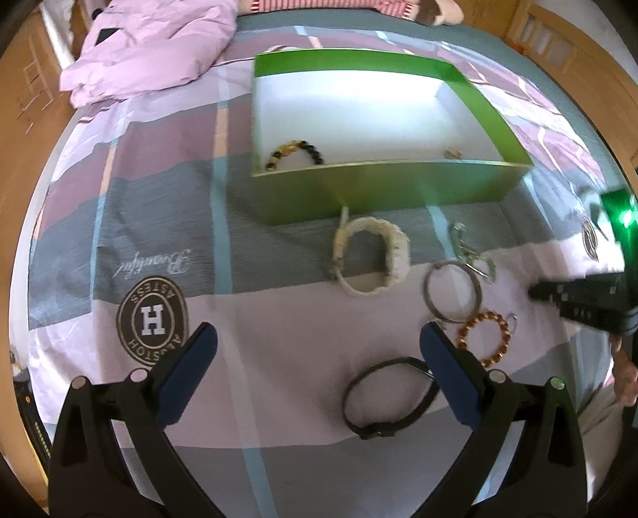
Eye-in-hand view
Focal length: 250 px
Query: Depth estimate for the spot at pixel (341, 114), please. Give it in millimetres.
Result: 270 millimetres
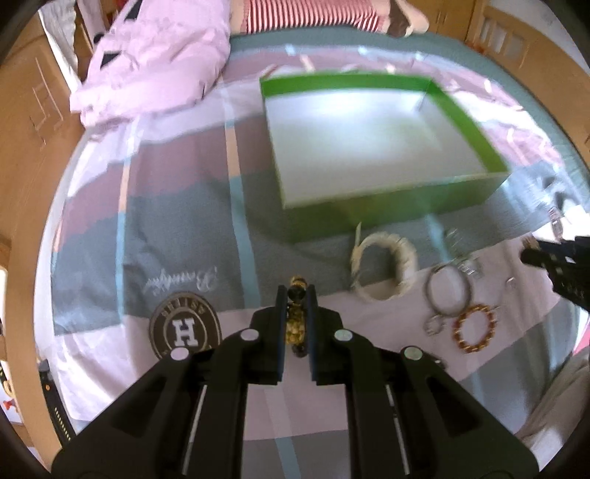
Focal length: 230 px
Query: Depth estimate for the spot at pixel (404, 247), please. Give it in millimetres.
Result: 181 millimetres
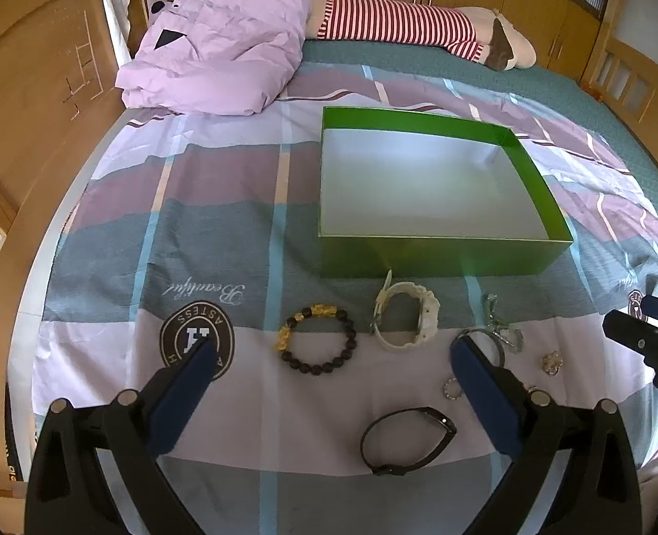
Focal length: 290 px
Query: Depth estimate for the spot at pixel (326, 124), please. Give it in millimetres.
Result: 339 millimetres
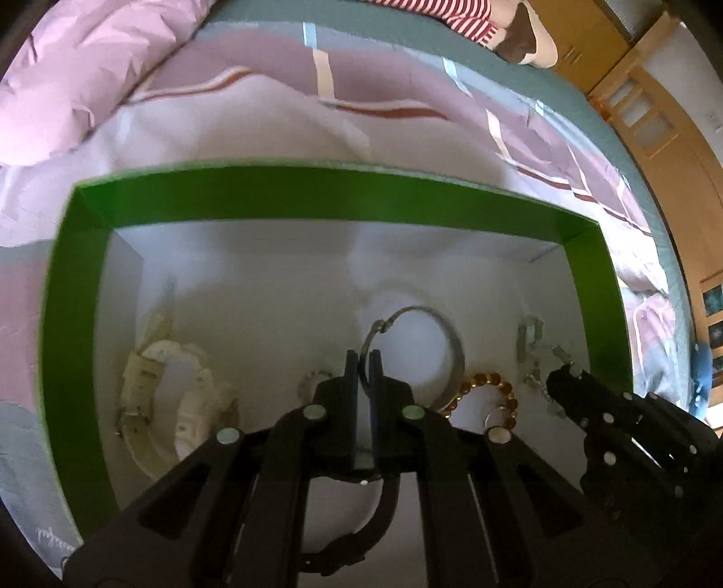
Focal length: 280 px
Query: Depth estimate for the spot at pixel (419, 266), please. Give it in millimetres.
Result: 157 millimetres
